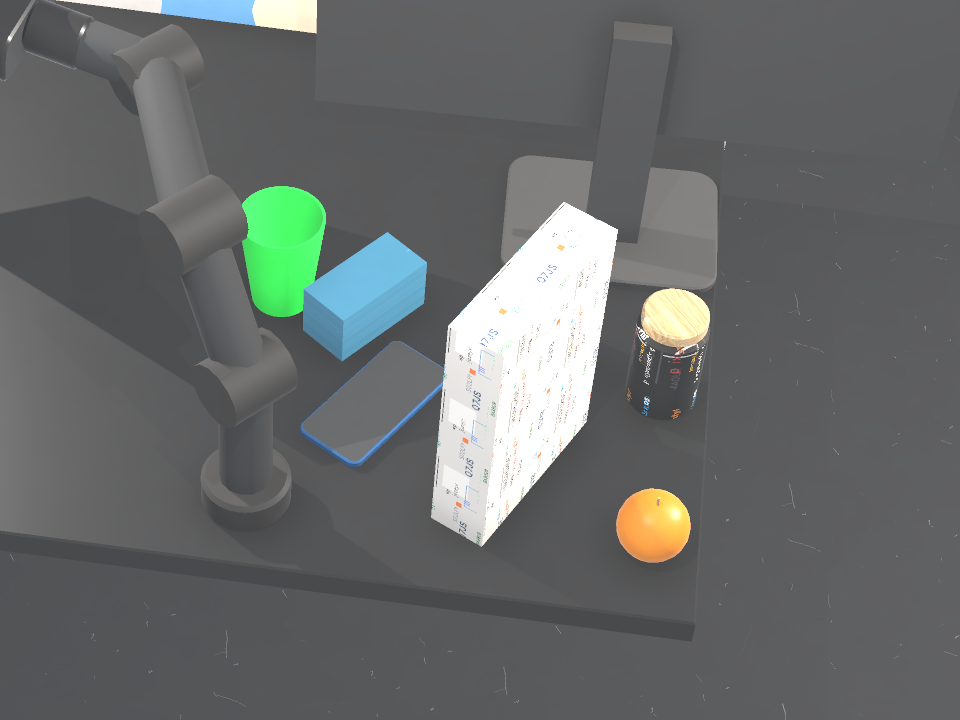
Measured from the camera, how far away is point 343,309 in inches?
87.77

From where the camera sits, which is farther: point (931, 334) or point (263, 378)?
point (931, 334)

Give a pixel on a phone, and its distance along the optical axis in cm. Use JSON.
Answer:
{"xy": [374, 404], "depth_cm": 222.2}

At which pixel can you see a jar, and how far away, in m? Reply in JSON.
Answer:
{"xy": [668, 354], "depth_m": 2.166}

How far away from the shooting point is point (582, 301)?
6.706 ft

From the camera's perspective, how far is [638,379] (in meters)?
2.213

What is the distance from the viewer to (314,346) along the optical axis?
227.5 cm

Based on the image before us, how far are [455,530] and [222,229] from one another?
38.6 cm

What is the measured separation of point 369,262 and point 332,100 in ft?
0.549

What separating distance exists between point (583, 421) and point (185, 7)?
702 millimetres

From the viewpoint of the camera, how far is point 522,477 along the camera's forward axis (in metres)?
2.139

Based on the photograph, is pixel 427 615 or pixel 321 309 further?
pixel 427 615

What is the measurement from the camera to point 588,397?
220.2 cm

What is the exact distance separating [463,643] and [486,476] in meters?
0.834

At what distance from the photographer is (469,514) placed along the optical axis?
2.109 meters

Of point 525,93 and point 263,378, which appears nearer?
point 263,378

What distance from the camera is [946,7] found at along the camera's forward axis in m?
2.156

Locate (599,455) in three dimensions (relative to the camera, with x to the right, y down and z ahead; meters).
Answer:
(0.113, 0.090, 2.211)

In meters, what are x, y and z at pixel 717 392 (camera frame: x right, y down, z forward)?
(0.320, 0.044, 3.144)
